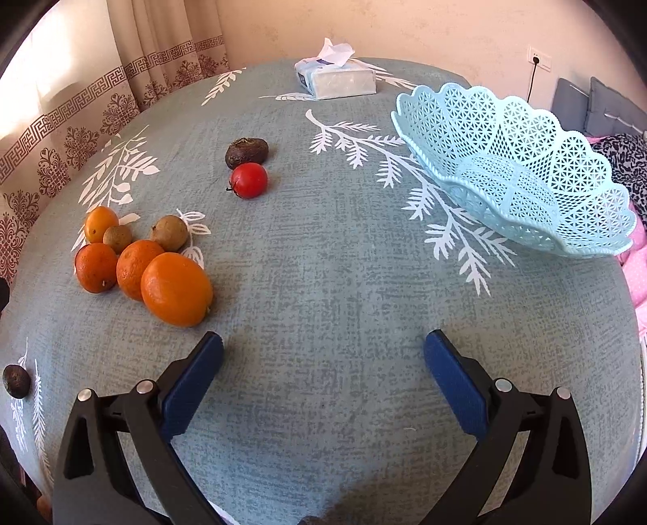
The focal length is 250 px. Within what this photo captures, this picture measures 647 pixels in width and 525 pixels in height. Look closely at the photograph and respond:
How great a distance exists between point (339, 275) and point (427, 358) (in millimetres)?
64

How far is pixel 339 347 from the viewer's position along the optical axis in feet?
0.366

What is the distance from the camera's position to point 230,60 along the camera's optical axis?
81.8 cm

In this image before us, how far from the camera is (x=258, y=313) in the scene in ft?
0.413

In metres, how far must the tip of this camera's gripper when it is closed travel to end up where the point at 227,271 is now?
0.067

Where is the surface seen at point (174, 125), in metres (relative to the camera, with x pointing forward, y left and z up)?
(0.317, 0.246, 0.233)

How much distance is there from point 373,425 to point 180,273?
11.4 centimetres

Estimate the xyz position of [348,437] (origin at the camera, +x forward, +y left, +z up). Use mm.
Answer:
(85, -12, -72)

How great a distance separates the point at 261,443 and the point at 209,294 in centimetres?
7.9

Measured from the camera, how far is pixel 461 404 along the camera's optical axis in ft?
0.219

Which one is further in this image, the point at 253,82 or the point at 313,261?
the point at 253,82

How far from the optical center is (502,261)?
12.9 cm

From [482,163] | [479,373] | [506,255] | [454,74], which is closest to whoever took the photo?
[479,373]

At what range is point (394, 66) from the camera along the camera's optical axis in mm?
374

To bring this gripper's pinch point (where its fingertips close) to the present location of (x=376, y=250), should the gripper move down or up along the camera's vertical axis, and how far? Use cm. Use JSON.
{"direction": "up", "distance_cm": 4.5}

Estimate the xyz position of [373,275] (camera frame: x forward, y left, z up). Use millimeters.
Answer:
(133, -29, -6)

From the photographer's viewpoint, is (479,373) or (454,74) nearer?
(479,373)

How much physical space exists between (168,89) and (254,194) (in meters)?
0.738

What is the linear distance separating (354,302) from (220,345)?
0.228ft

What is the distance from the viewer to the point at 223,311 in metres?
0.128

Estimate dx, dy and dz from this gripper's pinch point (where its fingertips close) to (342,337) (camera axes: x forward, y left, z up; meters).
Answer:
(-0.015, -0.009, 0.002)

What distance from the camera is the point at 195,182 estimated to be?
0.675 feet

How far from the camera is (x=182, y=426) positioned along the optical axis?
63 millimetres

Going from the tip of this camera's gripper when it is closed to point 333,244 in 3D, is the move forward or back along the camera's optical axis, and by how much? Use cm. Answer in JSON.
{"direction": "forward", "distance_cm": 1.9}

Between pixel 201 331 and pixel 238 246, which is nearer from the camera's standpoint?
pixel 201 331

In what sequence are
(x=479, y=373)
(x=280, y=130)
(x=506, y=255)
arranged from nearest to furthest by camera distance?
1. (x=479, y=373)
2. (x=506, y=255)
3. (x=280, y=130)

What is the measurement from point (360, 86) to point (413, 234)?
270 mm
